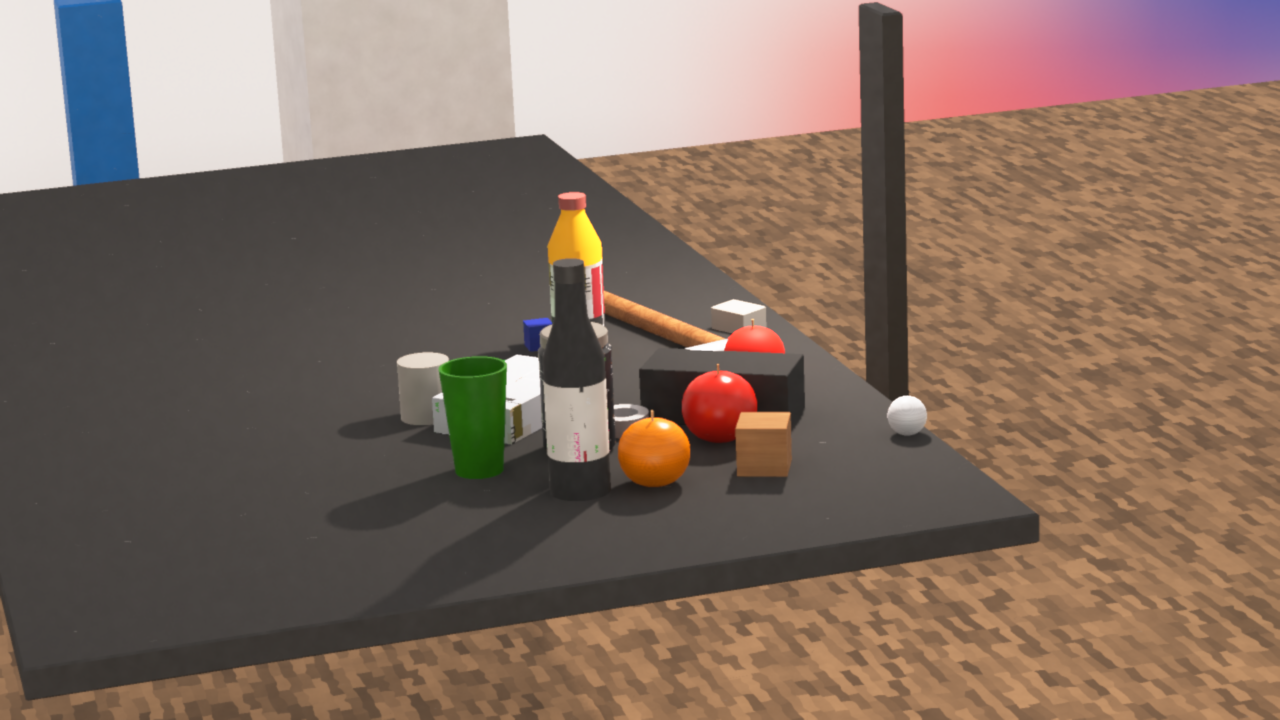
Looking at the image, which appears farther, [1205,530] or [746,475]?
[1205,530]

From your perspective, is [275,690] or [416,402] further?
[275,690]

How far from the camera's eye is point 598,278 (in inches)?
124.70

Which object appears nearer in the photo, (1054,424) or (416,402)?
(416,402)

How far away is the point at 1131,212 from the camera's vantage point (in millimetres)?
6887

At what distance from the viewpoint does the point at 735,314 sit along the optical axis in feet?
10.65

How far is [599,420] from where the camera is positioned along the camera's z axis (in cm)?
273.7

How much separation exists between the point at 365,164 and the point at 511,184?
0.27 m

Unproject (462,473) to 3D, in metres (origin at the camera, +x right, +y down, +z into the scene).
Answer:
(-0.176, 0.113, 2.828)

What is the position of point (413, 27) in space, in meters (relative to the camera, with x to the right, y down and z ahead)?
(-0.468, -0.687, 5.879)

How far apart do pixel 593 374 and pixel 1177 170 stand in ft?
15.71

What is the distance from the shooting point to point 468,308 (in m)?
3.40

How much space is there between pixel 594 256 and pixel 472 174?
0.93m

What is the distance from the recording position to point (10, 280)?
3618mm

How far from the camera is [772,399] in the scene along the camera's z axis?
2.92 metres

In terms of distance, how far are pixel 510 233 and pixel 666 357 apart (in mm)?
793

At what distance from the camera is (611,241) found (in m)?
3.67
